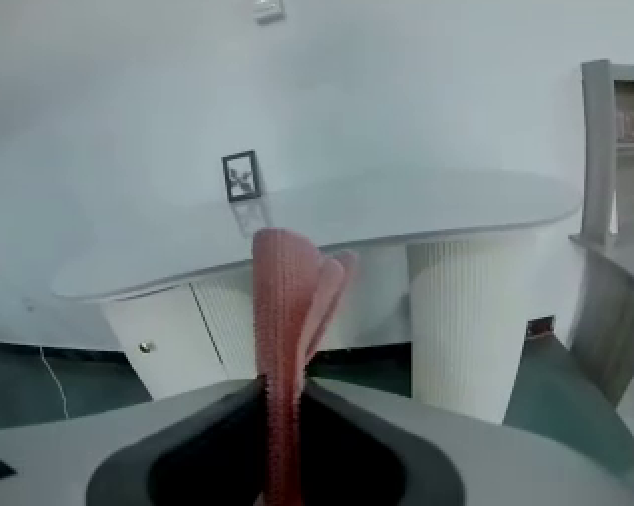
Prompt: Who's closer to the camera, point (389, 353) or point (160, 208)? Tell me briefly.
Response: The nearer one is point (160, 208).

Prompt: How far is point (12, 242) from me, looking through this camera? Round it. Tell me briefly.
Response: Estimated at 115 centimeters.

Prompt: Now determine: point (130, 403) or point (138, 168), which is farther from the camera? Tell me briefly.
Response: It would be point (130, 403).

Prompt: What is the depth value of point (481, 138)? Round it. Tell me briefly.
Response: About 88 centimeters.

